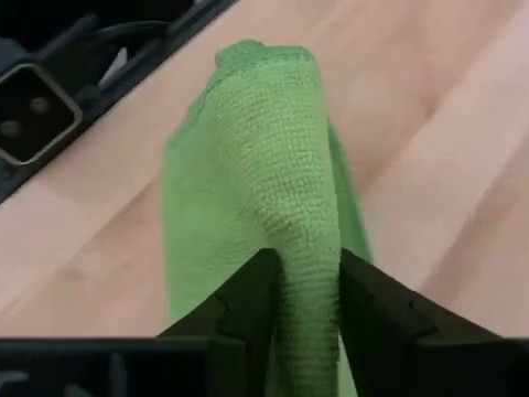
**Left of the end effector or right of it, where's the green towel at [258, 194]? Format: JSON**
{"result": "left"}

**vertical gripper-frame offset to the green towel at [258, 194]? In centimetres, please. Format: JSON Positive means down.**
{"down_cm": -2.1}

**Distance of the green towel at [258, 194] from the lens? In centimetres, please. Format: JSON**
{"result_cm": 10.3}

